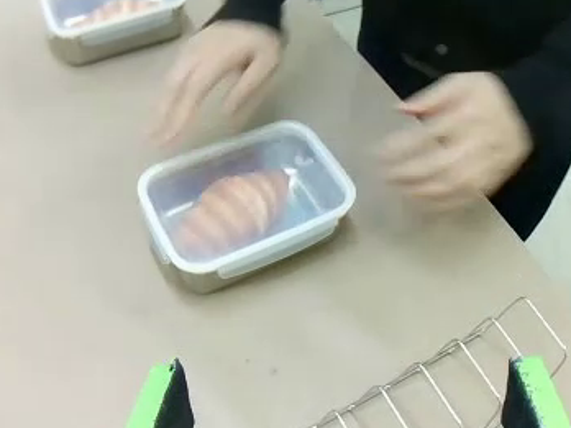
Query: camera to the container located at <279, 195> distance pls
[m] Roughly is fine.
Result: 0.60
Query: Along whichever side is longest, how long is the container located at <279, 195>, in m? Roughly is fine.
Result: 0.20
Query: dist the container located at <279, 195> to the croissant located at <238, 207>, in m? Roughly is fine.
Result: 0.05
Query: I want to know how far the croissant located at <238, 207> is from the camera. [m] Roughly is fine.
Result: 0.56
